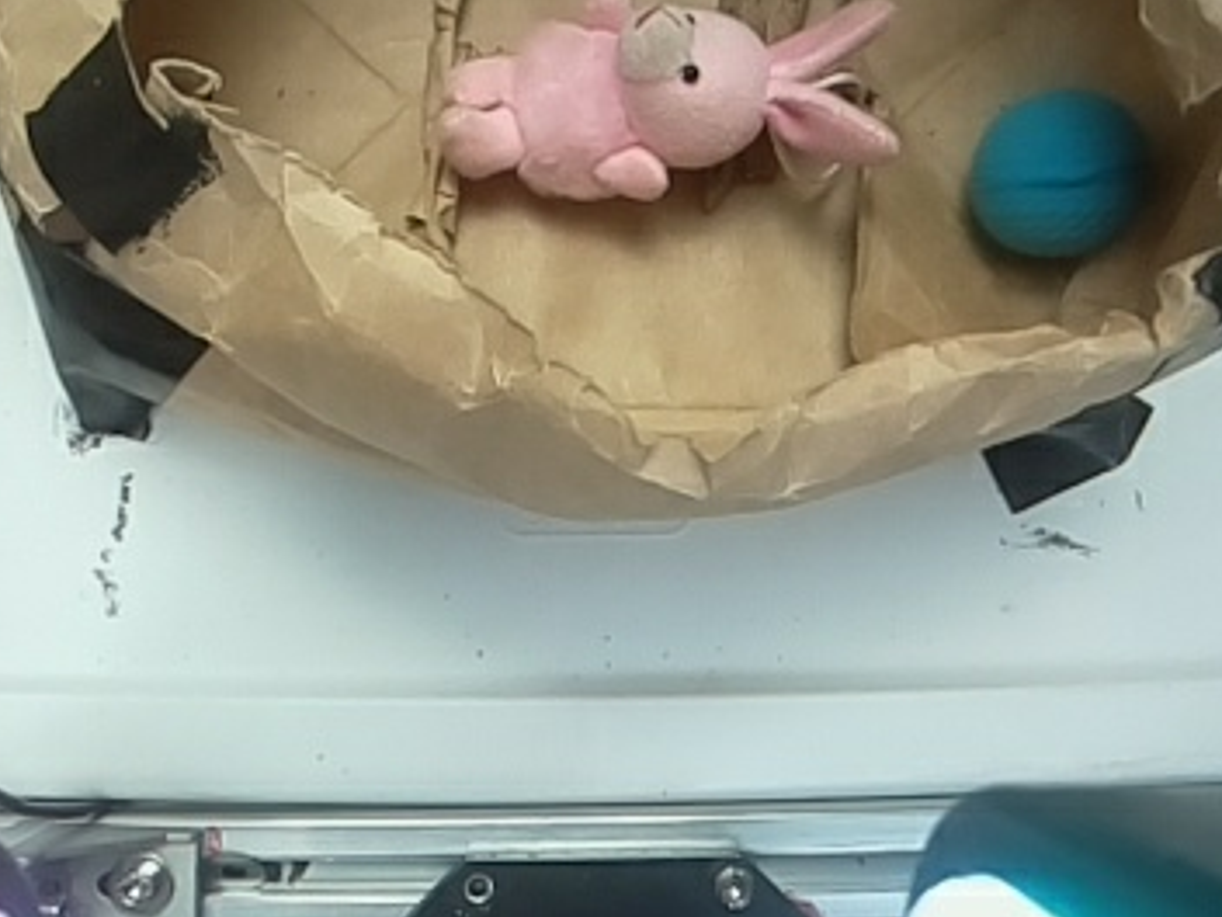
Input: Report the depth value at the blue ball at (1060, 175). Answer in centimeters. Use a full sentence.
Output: Relative to the camera, the blue ball at (1060, 175) sits at a depth of 26.8 cm.
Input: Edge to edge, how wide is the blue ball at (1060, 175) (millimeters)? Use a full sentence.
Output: A gripper closing on the blue ball at (1060, 175) needs an opening of about 40 mm.
